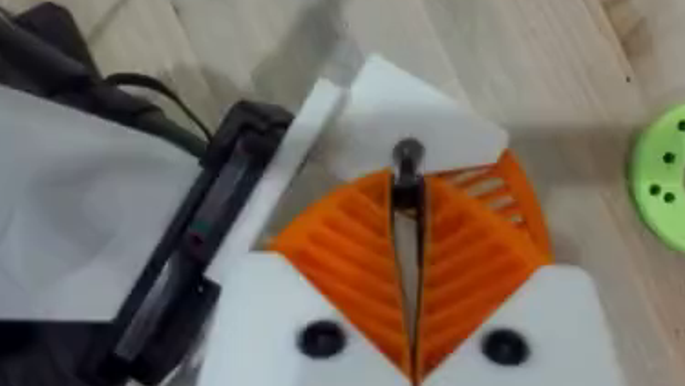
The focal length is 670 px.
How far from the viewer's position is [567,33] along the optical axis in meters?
0.37

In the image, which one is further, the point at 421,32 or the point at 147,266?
the point at 421,32

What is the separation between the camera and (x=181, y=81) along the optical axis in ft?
1.35

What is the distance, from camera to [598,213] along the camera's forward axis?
37.6 centimetres

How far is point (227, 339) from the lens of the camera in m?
0.12

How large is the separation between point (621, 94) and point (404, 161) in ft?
0.73

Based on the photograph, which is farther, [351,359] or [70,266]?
[70,266]

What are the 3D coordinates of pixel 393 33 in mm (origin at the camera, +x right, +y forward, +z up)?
(30, 387, 93)

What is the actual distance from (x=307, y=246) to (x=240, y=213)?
0.221 ft

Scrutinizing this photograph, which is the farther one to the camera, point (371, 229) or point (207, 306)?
point (207, 306)

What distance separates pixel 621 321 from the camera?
37.9 centimetres

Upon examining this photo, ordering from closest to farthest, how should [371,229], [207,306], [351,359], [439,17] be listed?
[351,359], [371,229], [207,306], [439,17]

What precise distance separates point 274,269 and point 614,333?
306mm

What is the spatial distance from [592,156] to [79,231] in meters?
0.28

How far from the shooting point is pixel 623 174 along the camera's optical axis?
1.218ft

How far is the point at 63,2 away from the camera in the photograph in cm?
42.0

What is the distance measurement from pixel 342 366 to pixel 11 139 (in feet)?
0.34

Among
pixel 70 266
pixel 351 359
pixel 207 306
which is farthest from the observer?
pixel 207 306

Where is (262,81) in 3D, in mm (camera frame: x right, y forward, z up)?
(-48, 403, 67)

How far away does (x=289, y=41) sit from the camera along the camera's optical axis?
1.304 ft

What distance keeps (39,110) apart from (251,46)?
24.0 centimetres

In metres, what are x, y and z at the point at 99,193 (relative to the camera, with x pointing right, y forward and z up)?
(-0.066, 0.189, 0.000)

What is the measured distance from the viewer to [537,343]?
0.12 m
